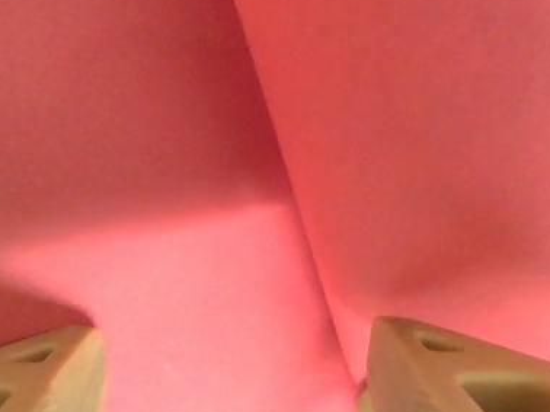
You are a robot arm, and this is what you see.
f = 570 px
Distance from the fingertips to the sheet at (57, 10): 6.0cm.
